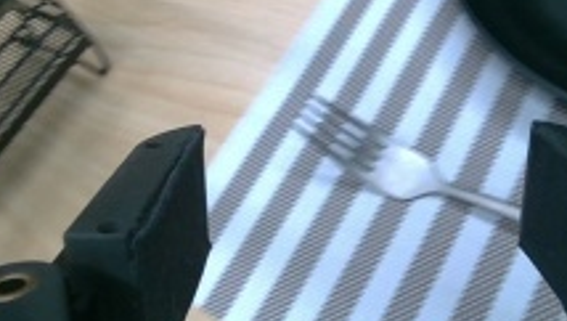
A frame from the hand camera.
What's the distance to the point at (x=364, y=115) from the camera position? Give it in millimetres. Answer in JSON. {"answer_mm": 261}
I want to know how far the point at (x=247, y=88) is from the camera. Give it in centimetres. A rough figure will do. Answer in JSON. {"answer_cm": 29}
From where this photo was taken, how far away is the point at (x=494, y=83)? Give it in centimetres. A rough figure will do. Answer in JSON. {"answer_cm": 25}
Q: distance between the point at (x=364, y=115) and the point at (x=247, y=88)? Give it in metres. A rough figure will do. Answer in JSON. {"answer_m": 0.06}
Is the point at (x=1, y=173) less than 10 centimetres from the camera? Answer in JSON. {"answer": false}
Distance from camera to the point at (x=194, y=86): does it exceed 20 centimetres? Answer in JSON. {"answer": true}
